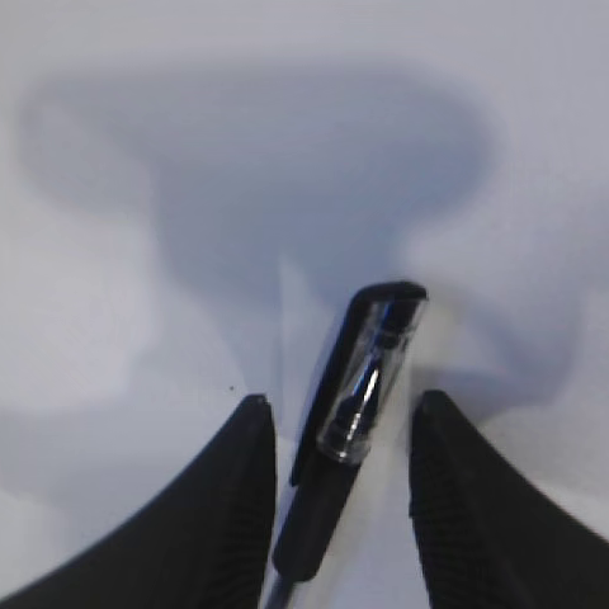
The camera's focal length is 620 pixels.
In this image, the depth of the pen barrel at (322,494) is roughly 12cm.
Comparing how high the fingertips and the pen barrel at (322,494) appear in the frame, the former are higher.
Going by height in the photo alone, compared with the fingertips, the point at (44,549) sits lower.
